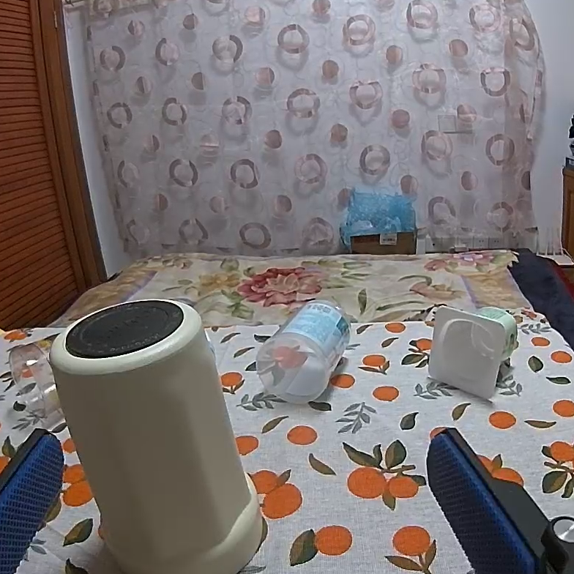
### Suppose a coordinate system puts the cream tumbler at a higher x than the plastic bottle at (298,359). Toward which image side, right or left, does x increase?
Left.

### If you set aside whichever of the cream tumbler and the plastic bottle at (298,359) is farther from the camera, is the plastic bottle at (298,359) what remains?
No.

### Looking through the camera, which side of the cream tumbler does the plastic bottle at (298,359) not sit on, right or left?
Left.

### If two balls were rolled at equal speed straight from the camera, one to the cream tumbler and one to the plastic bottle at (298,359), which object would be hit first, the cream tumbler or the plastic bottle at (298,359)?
The cream tumbler.

